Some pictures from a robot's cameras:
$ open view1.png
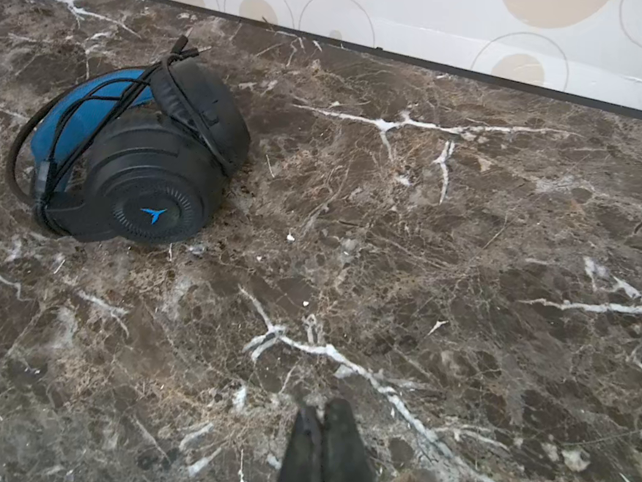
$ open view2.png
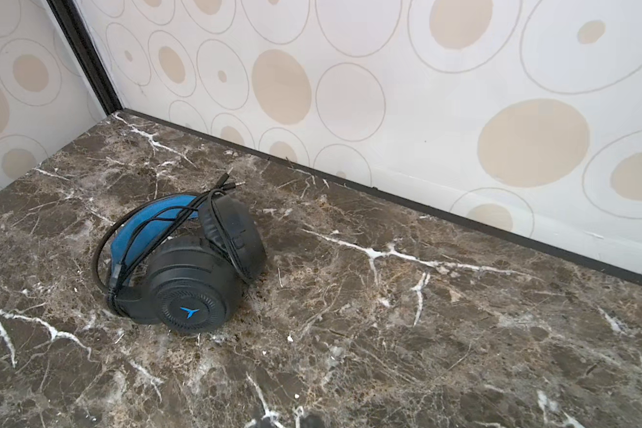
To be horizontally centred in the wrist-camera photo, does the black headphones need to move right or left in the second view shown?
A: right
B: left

A

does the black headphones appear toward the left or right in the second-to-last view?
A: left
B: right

A

